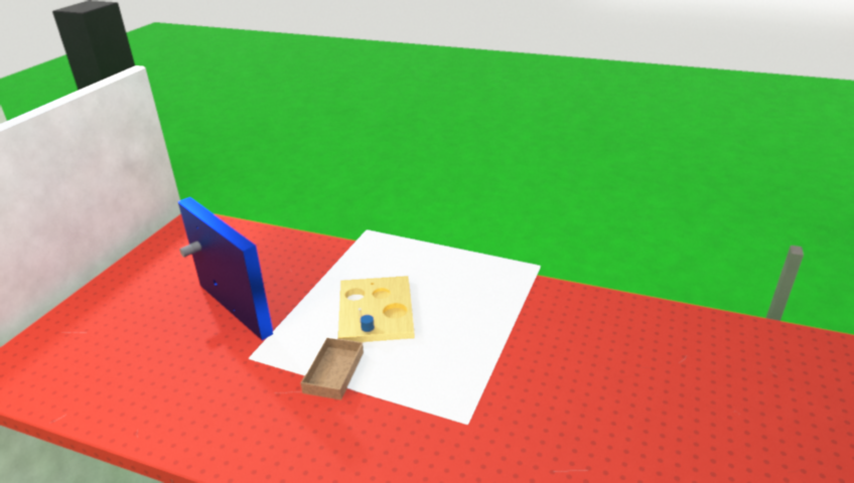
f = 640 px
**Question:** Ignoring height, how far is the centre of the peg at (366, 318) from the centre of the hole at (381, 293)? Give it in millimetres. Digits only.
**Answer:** 83

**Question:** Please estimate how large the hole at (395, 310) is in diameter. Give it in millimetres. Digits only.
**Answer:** 37

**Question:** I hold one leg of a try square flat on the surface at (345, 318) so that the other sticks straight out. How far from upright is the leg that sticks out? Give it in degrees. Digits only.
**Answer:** 0

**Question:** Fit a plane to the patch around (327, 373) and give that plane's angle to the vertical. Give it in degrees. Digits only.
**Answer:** 90

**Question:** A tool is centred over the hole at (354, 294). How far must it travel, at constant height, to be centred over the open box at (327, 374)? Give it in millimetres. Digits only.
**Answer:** 158

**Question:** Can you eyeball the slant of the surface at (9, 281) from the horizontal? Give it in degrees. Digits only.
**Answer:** 90

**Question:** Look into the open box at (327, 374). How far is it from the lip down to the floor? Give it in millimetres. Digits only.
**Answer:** 17

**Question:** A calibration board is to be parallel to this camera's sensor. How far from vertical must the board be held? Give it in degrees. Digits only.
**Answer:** 33

